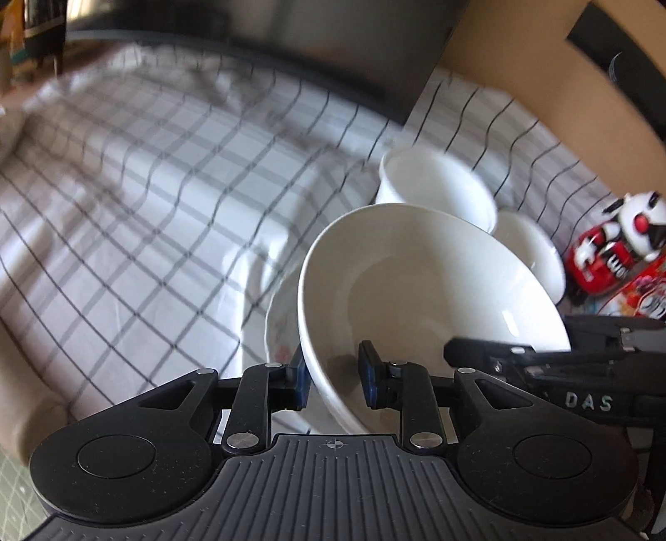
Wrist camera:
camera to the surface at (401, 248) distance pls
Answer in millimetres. Maybe 189 mm.
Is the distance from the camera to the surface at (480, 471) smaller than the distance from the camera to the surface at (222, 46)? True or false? true
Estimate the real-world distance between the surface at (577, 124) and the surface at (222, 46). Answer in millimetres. Roughly 525 mm in a straight line.
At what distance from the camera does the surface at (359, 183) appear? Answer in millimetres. It's 377 mm away.
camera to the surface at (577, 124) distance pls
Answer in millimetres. Approximately 312 mm.
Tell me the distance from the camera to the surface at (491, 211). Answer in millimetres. Somewhere near 329 mm.
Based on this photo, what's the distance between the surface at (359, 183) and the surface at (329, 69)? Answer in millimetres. 151 mm
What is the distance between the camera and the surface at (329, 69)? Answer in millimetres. About 317 mm.
